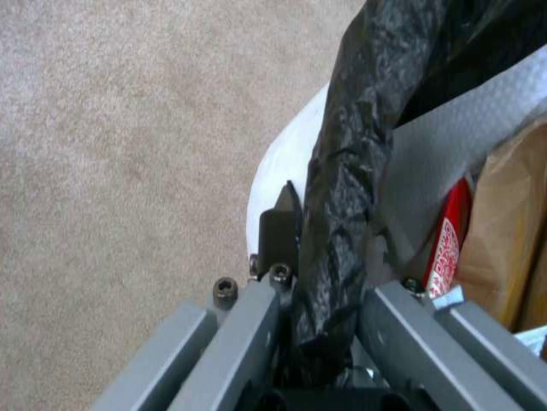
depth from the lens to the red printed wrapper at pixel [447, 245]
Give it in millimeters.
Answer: Roughly 142 mm.
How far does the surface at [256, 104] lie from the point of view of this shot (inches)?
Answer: The depth is 23.6 in.
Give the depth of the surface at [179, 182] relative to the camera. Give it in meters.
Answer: That's 0.479 m.
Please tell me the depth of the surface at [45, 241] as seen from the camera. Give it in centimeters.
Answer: Its depth is about 37.4 cm.
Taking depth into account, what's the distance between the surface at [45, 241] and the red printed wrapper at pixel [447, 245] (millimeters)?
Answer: Straight line: 461 mm.
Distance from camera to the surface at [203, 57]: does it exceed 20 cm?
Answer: yep
